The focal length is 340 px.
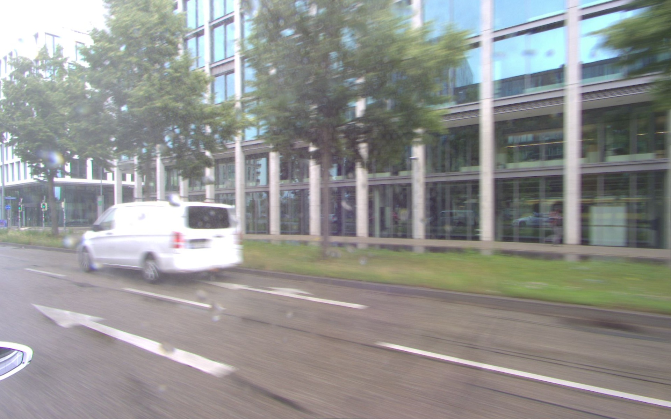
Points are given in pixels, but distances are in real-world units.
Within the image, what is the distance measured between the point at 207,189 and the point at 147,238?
920 inches

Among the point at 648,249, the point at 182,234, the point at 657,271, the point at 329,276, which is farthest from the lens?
the point at 648,249

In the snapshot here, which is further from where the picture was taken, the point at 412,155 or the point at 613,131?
the point at 613,131

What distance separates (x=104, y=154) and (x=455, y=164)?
26.7 meters

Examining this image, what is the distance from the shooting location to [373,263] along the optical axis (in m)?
10.8

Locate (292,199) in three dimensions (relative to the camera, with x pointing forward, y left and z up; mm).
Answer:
(27597, 3508, 1261)

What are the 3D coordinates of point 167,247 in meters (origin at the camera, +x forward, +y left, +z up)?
(7.47, 3.66, -0.67)

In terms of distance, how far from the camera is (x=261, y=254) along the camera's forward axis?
42.4ft

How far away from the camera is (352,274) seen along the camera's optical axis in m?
8.23

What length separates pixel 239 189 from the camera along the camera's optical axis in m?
27.9

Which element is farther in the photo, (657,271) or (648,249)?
(648,249)

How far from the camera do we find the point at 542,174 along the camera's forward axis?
18.3 m

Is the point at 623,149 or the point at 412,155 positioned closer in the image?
the point at 412,155

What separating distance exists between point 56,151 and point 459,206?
25.8m

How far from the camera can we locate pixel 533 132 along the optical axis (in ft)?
61.0

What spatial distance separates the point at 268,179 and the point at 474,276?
25.2 metres

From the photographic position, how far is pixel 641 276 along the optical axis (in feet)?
27.3

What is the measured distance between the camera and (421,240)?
19.2 m

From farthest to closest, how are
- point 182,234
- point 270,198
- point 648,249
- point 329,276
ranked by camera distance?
point 270,198
point 648,249
point 329,276
point 182,234

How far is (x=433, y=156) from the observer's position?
2309cm

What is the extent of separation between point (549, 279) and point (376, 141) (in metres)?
6.94

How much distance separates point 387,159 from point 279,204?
1505cm

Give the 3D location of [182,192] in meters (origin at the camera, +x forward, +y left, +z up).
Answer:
(31.94, 14.25, 2.06)
